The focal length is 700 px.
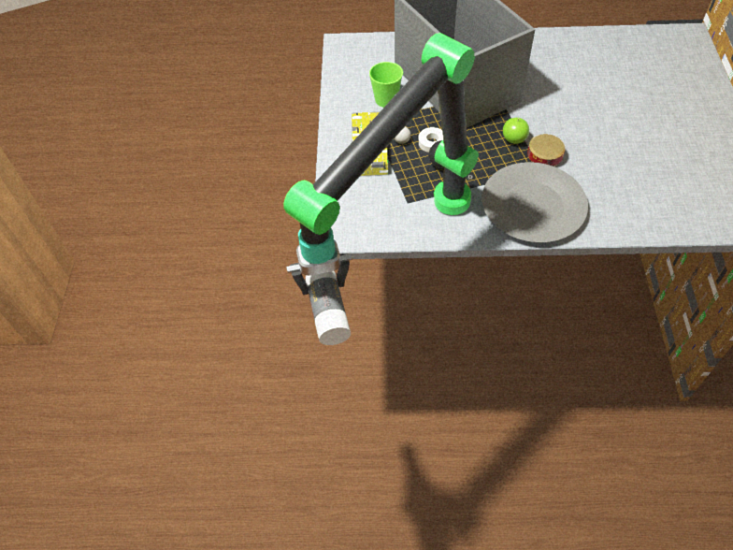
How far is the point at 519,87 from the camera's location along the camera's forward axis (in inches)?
69.59

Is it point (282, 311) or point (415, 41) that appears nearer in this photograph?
point (415, 41)

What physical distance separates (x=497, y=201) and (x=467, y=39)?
1.770ft

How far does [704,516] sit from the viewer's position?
199.2 cm

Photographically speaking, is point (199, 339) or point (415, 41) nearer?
point (415, 41)

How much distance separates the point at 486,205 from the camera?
5.257 ft

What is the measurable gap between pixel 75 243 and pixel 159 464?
973 mm

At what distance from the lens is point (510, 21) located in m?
1.694

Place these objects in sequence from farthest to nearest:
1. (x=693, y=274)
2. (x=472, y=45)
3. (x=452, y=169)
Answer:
(x=693, y=274) > (x=472, y=45) > (x=452, y=169)

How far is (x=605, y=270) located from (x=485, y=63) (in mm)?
1132

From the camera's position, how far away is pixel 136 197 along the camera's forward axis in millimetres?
2755

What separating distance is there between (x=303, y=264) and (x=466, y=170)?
45.8cm

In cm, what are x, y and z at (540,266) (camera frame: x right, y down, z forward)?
(62.4, -3.2, 250.3)

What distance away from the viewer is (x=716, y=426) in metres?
2.143

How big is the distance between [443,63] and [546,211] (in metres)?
0.525

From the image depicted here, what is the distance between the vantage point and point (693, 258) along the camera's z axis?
2.080m

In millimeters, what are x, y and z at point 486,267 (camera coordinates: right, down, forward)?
(431, -25, 2507)

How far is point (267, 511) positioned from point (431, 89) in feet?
4.492

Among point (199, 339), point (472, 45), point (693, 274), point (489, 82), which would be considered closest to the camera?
point (489, 82)

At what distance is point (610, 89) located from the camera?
183.6 cm

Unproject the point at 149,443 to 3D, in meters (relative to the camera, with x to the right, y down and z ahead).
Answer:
(-0.675, 0.524, 2.175)

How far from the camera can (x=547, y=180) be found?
165.0cm

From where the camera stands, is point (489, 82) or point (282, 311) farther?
point (282, 311)
